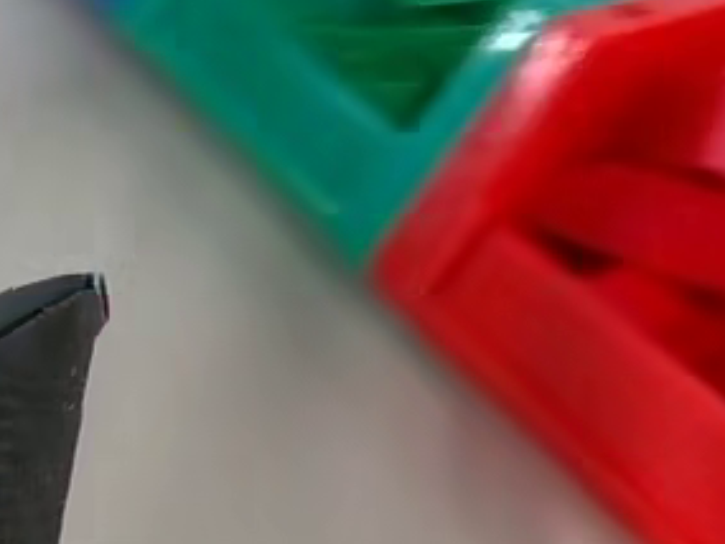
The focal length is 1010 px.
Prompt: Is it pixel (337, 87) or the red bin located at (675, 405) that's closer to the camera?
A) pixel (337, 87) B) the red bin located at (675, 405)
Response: B)

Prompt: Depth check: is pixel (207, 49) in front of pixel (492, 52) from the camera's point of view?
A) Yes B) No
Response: B)

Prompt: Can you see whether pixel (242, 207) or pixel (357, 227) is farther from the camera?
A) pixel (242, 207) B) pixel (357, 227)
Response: A)

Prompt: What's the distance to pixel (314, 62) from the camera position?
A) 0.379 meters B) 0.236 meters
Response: B)

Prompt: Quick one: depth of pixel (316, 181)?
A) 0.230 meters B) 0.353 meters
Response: A)

